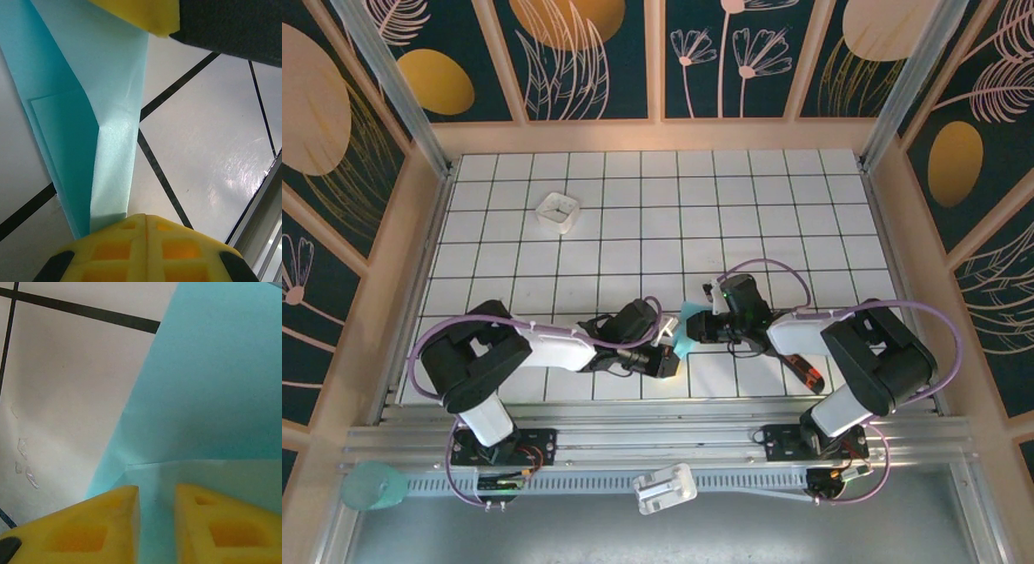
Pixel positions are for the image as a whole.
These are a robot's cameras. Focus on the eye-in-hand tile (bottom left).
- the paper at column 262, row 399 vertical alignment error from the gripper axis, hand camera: Up: 3.1 cm.
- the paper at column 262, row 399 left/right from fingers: Right: 2.5 cm.
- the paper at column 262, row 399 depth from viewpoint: 8.2 cm.
